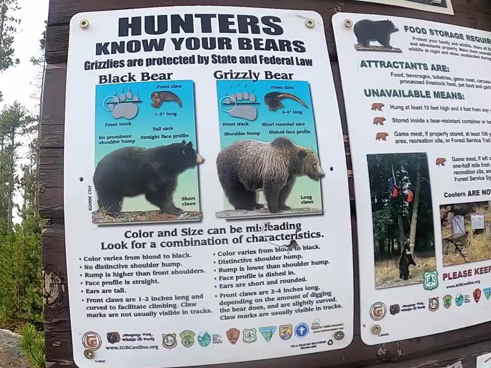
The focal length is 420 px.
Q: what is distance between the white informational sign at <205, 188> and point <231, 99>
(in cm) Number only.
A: 11.5
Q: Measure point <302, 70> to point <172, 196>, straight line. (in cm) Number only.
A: 23.6
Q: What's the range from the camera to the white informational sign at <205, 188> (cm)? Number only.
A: 50.2
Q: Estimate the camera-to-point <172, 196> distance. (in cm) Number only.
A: 49.9
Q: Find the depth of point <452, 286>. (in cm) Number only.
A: 56.4
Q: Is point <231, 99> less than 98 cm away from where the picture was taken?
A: Yes
